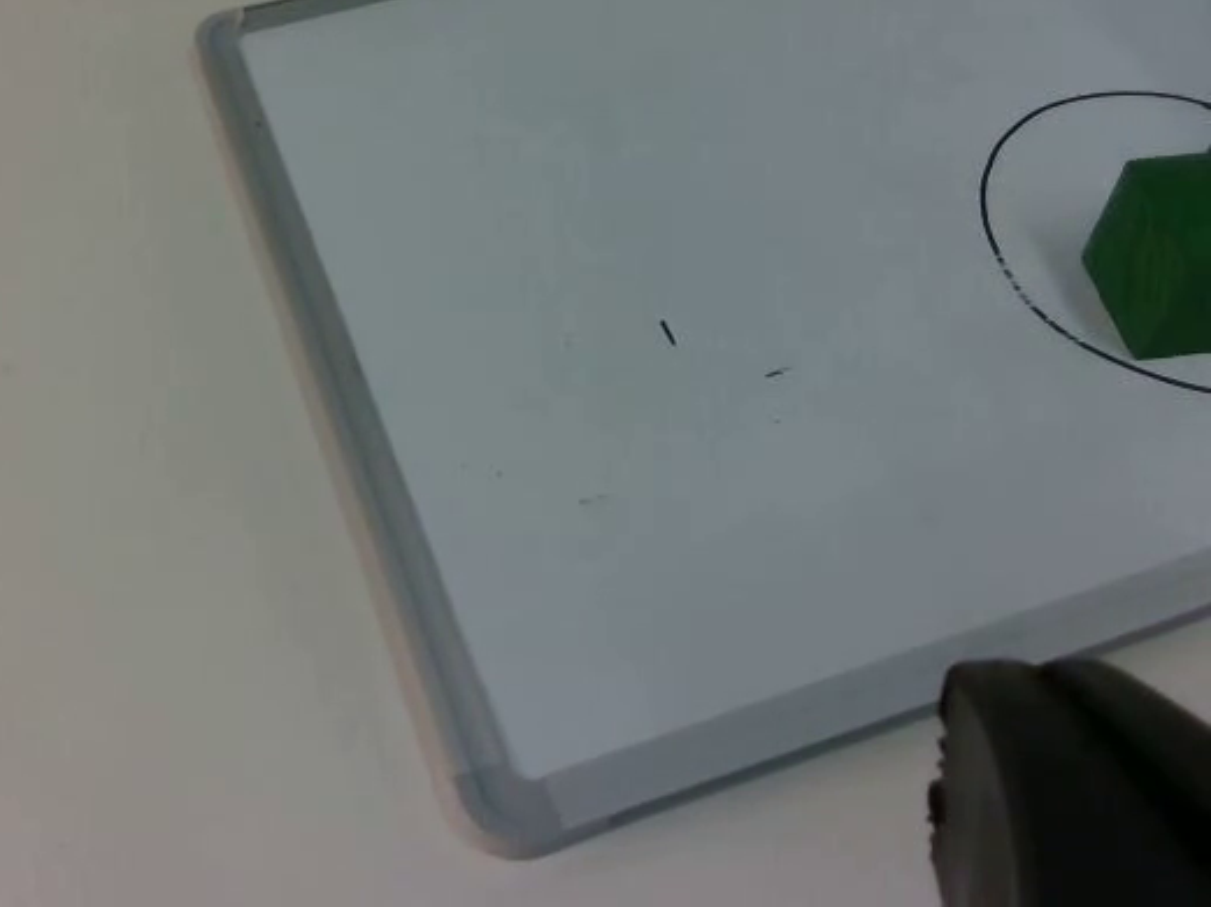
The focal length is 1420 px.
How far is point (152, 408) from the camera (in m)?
0.484
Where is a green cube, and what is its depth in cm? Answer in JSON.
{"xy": [1147, 256], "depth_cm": 47.9}
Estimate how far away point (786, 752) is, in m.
0.398
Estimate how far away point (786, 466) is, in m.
0.460
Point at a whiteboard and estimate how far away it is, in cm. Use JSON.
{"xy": [728, 447], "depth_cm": 46.5}
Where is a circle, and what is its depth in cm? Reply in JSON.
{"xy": [1054, 168], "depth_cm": 54.8}
